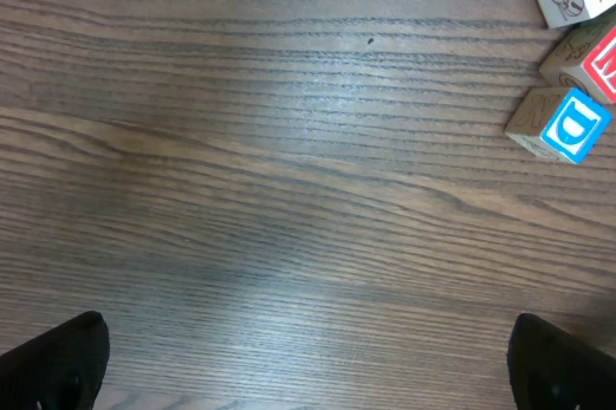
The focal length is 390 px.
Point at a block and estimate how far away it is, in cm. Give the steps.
Position in the image: (559, 121)
Endpoints: (523, 99), (592, 146)
Size in the image = sqrt((592 - 523)^2 + (146 - 99)^2) = 83 px
True size: about 4.2 cm
Distance = focal length * true size / size in the image = 390 * 4.2 / 83 = 19.7 cm
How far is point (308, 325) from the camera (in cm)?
23.9
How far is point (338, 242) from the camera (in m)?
0.227
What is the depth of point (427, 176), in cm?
22.4
